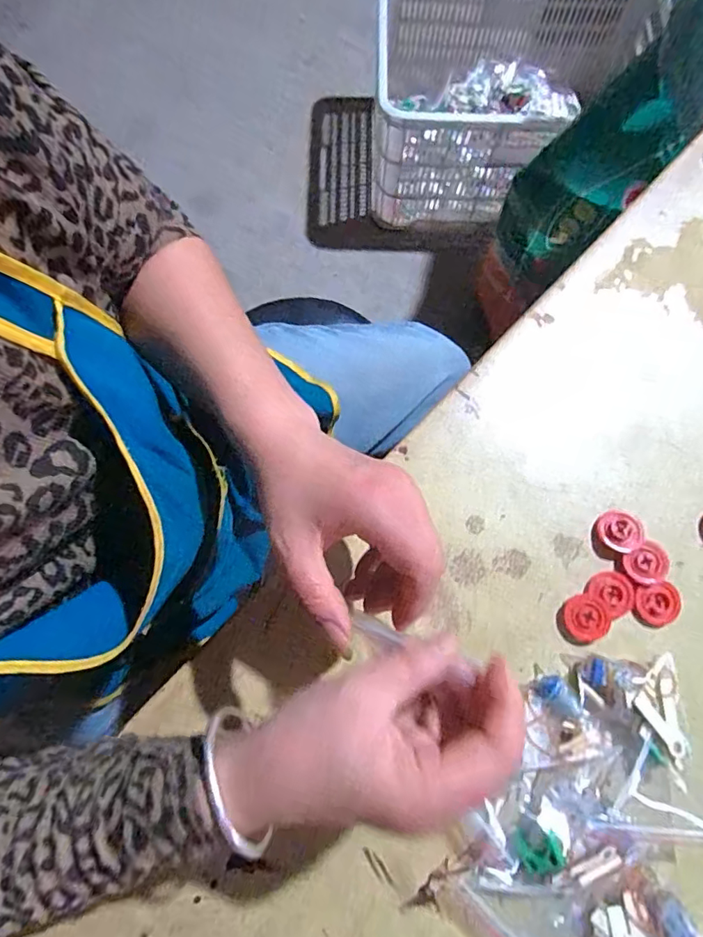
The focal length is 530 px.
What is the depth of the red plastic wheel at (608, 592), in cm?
39.1
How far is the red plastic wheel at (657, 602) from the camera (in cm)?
38.9
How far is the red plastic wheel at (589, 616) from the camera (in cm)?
38.5
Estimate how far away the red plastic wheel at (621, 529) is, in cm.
40.2
